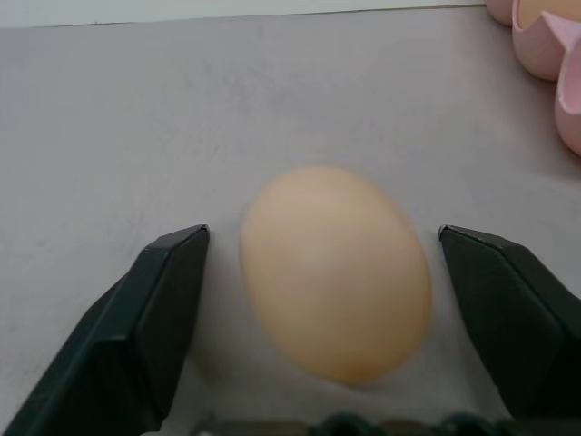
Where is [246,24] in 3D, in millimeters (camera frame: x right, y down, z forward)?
(-21, -98, 177)

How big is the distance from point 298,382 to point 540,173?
10.9 centimetres

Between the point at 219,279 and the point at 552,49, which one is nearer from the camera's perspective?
the point at 219,279

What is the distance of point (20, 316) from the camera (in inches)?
3.57

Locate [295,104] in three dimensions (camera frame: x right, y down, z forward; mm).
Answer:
(2, -47, 144)

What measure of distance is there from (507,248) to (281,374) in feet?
0.182

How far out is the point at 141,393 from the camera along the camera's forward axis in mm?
63

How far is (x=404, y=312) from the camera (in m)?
0.079

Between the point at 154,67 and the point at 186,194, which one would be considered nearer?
the point at 186,194

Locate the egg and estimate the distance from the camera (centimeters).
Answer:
(336, 272), 7.5 centimeters

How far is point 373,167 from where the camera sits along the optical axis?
12.4cm

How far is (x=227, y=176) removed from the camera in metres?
0.121

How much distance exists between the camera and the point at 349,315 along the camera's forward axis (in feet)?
0.237

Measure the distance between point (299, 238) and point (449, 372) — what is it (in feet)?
0.152

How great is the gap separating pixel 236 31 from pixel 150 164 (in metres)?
0.092

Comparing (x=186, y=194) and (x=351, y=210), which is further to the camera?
(x=186, y=194)

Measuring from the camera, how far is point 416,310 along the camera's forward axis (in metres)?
0.081

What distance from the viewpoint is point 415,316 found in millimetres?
81
